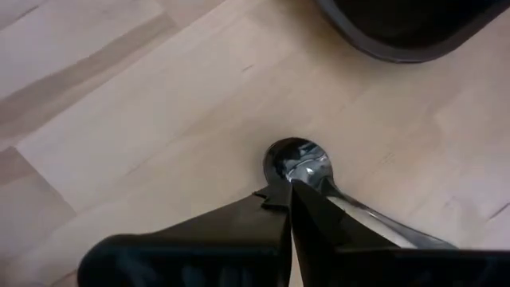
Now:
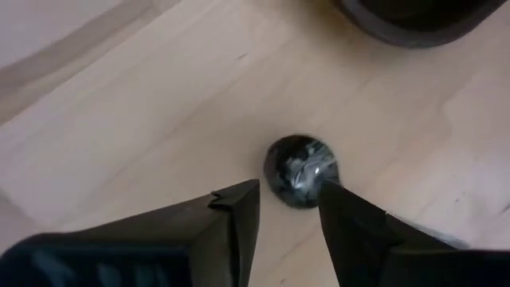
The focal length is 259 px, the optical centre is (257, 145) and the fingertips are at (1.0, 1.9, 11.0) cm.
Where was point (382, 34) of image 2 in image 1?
[372, 51]
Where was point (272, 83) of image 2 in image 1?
[272, 92]
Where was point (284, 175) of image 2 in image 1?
[281, 171]
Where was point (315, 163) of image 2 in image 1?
[306, 161]
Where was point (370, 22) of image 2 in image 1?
[361, 40]
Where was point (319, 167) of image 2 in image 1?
[311, 165]
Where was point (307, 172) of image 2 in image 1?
[301, 170]
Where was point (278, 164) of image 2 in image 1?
[275, 162]
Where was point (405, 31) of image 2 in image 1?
[394, 48]
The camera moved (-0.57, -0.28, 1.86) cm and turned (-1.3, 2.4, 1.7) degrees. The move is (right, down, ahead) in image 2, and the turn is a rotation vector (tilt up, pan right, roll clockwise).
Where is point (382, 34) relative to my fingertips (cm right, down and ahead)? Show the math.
Match in image 1: (372, 51)
Lens distortion: small
Corrected for the turn = (372, 51) rotated by (1.3, -2.4, -1.7) degrees = (357, 43)
Shift in x = 357 - 382 = -25 px
Pixels from centre = 357 - 257 = 100 px
Depth = (focal length · move right - pixels from centre · move ahead) / shift = (259 · (-0.57) - 100 · 1.86) / (-25) = (-147.63 - 186) / (-25) = -333.63 / (-25) = 13.3 cm
Right of the camera = (x - centre x) · depth / focal length = (382 - 257) · 13.3 / 259 = 6.4 cm
Down from the camera = (y - centre y) · depth / focal length = (34 - 145) · 13.3 / 259 = -5.7 cm
From the fingertips = (right, down, depth) - fingertips = (6.4, -5.7, 13.3) - (1.0, 1.9, 11.0) = (5.4, -7.6, 2.3) cm
Between the fingers? no
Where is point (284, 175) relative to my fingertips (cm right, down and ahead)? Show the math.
Match in image 1: (281, 171)
Lens distortion: small
Corrected for the turn = (281, 171) rotated by (1.3, -2.4, -1.7) degrees = (271, 164)
Shift in x = 271 - 284 = -13 px
Pixels from centre = 271 - 257 = 14 px
Depth = (focal length · move right - pixels from centre · move ahead) / shift = (259 · (-0.57) - 14 · 1.86) / (-13) = (-147.63 - 26.04) / (-13) = -173.67 / (-13) = 13.4 cm
Right of the camera = (x - centre x) · depth / focal length = (284 - 257) · 13.4 / 259 = 1.4 cm
Down from the camera = (y - centre y) · depth / focal length = (175 - 145) · 13.4 / 259 = 1.6 cm
From the fingertips = (right, down, depth) - fingertips = (1.4, 1.6, 13.4) - (1.0, 1.9, 11.0) = (0.4, -0.3, 2.4) cm
Between the fingers? no
